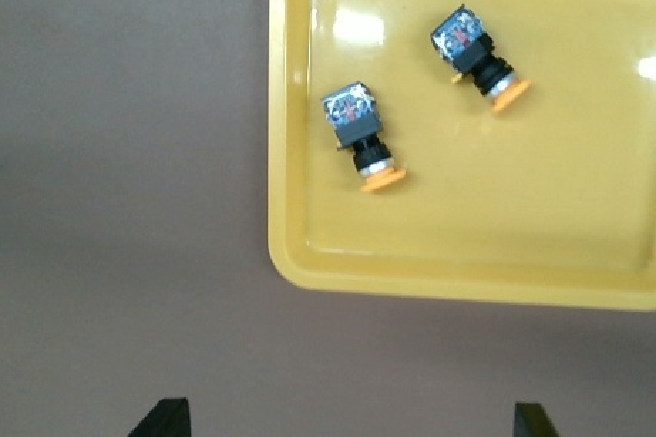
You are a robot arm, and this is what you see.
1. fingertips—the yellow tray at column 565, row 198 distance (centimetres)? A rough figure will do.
34 centimetres
